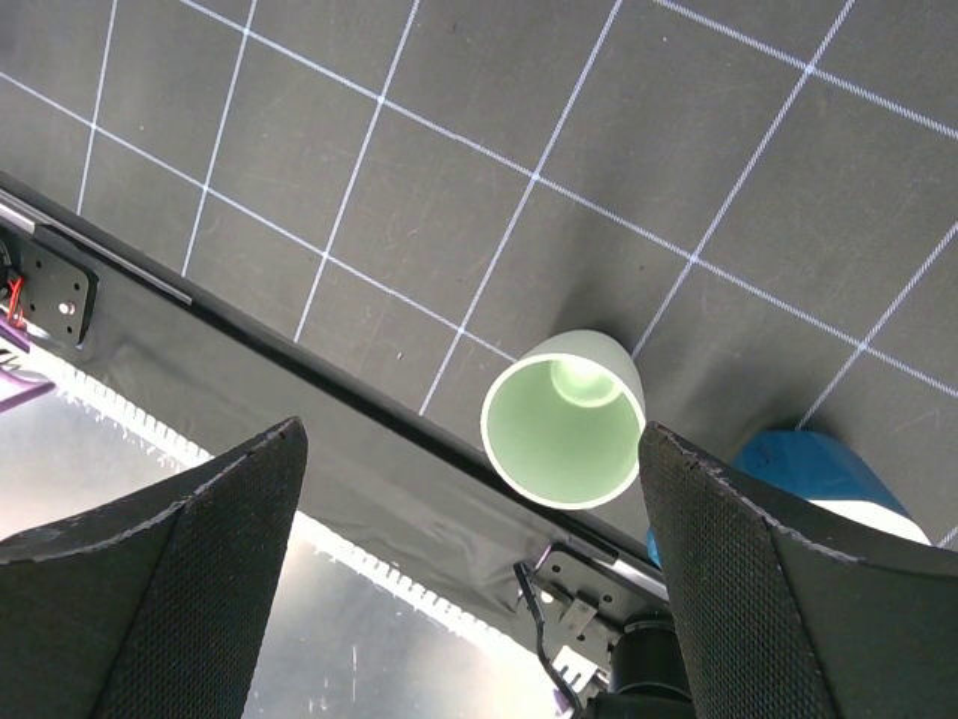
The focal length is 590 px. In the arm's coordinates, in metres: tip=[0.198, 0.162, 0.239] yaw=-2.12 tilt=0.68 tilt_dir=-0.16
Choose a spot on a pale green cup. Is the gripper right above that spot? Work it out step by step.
Pale green cup: pixel (563, 412)
Where the gripper would land: (586, 301)
Offset right in the image: about -0.009 m
Offset up in the image: about -0.068 m
Image right, in the arm's axes = (cos(yaw), sin(yaw)) = (cos(-2.12), sin(-2.12)) = (-0.522, -0.853)
Image up, in the arm's axes = (-sin(yaw), cos(yaw)) = (0.853, -0.522)
Move = offset right * image right + offset up * image up = -0.009 * (-0.522, -0.853) + (-0.068) * (0.853, -0.522) = (-0.053, 0.043) m
New position = tip + move = (0.198, 0.162) + (-0.053, 0.043) = (0.145, 0.205) m
Distance to move = sqrt((-0.053)^2 + 0.043^2) = 0.068 m
Lined up (within 0.02 m)? 0.068 >= 0.02, so no
